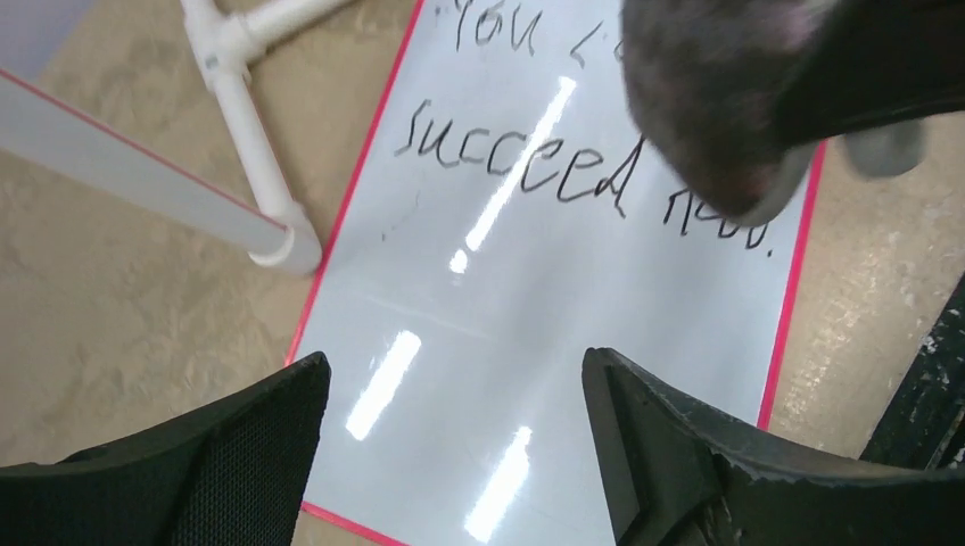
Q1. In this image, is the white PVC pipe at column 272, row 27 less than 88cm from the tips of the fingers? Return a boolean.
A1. true

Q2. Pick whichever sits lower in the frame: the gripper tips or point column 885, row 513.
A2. point column 885, row 513

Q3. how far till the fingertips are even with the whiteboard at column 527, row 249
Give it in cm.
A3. 14.6

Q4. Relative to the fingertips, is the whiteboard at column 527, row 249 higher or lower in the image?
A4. higher

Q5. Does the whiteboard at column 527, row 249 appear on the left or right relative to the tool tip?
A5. right

